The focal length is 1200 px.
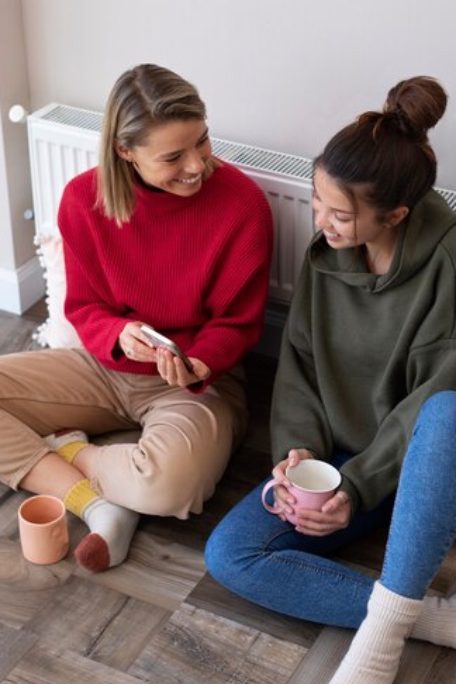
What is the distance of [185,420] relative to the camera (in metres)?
2.26

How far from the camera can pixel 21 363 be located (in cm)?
240

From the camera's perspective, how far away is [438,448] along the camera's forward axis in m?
1.85

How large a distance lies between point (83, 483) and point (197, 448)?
0.23 metres

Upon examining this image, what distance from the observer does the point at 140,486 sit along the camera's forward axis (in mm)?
2183

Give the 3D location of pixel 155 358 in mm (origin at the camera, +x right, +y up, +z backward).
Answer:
(-133, -30, -2195)

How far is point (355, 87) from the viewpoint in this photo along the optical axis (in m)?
2.35

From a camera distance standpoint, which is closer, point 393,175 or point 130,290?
point 393,175

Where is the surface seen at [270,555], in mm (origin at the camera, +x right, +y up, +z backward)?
(72, -358, -2010)

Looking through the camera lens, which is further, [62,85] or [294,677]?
[62,85]

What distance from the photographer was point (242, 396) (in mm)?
2431

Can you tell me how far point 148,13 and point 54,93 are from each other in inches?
13.3

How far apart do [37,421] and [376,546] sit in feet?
2.33

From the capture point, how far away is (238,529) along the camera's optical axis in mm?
2050

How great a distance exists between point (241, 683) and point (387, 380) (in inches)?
22.5

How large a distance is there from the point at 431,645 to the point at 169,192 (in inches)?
36.4

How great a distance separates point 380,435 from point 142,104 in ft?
2.33

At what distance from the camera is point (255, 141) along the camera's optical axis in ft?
8.31

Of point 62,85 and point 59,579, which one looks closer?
point 59,579

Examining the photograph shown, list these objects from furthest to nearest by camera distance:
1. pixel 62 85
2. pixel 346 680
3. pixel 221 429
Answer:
pixel 62 85 > pixel 221 429 > pixel 346 680

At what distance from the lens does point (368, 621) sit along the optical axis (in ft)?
6.19

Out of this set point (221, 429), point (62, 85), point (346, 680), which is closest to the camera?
point (346, 680)

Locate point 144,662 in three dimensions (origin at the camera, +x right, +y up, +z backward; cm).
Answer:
(-14, -53, -198)
